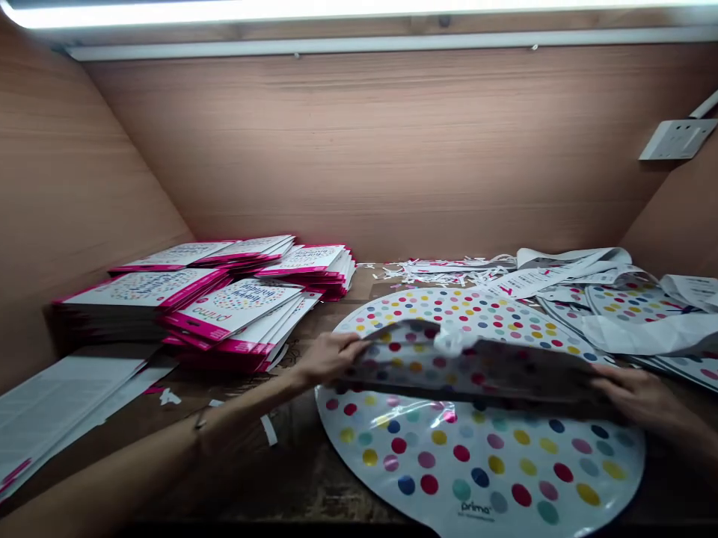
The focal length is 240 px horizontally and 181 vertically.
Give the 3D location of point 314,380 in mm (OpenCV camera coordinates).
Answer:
(-47, 162, 266)

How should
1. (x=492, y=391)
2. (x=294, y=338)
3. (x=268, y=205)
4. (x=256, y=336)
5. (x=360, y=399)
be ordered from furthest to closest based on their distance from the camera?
(x=268, y=205) → (x=294, y=338) → (x=256, y=336) → (x=360, y=399) → (x=492, y=391)

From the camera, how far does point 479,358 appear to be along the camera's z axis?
0.953 feet

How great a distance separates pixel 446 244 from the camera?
665 mm

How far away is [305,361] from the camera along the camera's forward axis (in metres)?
0.276

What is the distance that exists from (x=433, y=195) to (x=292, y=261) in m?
0.411

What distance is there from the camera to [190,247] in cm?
60.8

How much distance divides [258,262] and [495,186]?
618 mm

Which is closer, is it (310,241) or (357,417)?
(357,417)

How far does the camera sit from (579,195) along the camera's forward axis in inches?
22.94

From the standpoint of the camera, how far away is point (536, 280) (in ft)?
1.714

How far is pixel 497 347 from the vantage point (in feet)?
0.940

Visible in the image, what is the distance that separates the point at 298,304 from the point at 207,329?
14.2 centimetres

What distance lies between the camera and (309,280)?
1.692ft

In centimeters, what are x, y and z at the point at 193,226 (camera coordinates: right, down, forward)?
(-43.1, -15.0, 68.1)

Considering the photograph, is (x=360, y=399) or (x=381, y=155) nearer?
(x=360, y=399)

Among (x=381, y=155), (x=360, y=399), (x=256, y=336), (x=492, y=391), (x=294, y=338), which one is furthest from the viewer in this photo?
(x=381, y=155)

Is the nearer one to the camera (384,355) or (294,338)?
(384,355)

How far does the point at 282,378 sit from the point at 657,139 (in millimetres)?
859

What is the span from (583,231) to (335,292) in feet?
2.621

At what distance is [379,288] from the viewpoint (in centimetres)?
57.5

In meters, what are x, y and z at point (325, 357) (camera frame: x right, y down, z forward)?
(-0.036, 0.134, 0.275)

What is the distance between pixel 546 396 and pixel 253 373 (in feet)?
1.353
